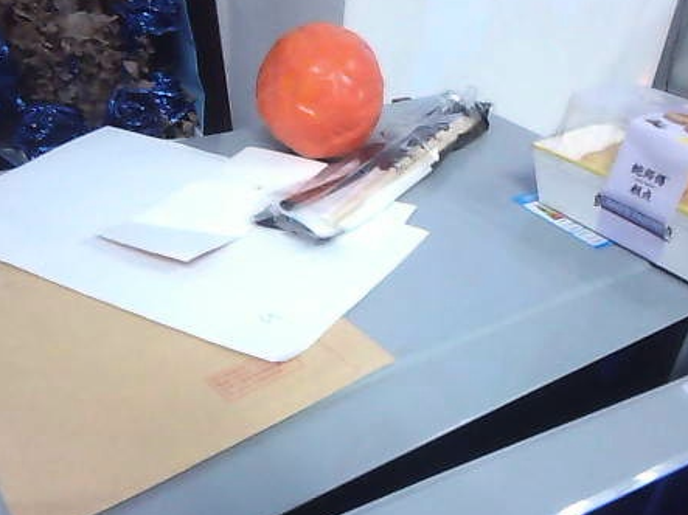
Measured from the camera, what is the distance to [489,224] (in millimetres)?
376

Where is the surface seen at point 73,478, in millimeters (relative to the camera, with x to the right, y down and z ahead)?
(-84, 69, 218)

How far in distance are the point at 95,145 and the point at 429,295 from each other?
22.8 centimetres

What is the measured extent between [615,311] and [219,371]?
178mm

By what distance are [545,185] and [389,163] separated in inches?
3.47

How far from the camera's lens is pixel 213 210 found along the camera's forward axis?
366 mm

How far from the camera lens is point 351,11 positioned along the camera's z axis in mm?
630

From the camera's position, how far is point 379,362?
10.81 inches

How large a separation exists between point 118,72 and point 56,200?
0.23 metres

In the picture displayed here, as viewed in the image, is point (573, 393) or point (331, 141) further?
point (331, 141)

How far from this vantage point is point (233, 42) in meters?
0.77

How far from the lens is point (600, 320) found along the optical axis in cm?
30.9

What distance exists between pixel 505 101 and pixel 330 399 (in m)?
0.65

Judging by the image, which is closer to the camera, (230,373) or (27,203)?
(230,373)

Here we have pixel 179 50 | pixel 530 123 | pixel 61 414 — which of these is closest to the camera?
pixel 61 414

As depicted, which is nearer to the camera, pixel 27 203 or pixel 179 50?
pixel 27 203

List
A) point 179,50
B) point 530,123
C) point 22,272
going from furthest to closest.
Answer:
point 530,123
point 179,50
point 22,272

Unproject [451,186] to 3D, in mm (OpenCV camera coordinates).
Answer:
(63, -41, 413)

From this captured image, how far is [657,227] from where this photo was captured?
0.34 metres

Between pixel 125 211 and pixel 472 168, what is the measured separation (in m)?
0.21

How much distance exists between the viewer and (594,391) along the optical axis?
29.4 centimetres

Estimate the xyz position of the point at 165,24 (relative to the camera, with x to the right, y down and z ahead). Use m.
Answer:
(-0.142, -0.185, 0.579)

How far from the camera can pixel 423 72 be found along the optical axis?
719 millimetres
